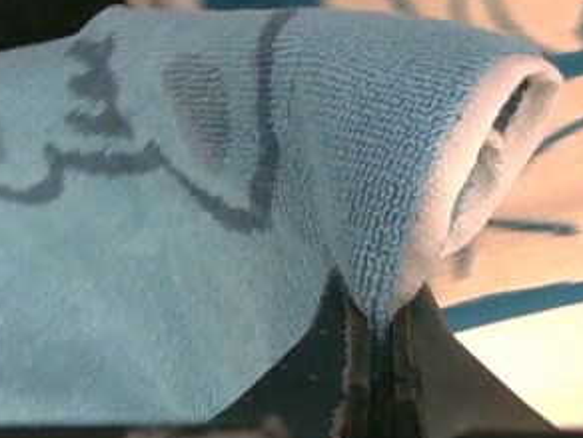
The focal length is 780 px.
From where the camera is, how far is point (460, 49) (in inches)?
4.86

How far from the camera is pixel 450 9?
0.283 meters

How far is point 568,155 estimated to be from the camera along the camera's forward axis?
0.303m

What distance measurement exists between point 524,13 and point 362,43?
18.0cm

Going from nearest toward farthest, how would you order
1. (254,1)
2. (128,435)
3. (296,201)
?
(128,435)
(296,201)
(254,1)

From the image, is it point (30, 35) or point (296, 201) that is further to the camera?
point (30, 35)

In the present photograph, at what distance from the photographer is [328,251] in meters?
0.137

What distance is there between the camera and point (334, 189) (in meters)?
0.131

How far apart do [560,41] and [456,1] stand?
0.048 meters

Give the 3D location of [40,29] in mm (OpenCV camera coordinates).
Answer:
(-91, -70, 297)

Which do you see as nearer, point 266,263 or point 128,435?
point 128,435

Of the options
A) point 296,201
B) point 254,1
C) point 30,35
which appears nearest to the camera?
point 296,201

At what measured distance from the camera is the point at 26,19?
0.295 m

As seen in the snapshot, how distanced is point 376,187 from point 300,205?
0.025m

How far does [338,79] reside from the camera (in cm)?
13.4

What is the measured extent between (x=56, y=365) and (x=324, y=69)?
4.35 inches

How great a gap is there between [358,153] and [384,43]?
2.1cm

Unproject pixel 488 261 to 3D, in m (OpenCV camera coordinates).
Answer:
(0.076, 0.016, 0.297)

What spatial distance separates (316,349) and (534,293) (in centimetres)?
22.4

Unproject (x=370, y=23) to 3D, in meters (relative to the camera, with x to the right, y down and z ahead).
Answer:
(0.014, -0.035, 0.140)

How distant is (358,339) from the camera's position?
10.7 cm

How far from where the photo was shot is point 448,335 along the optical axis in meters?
0.107
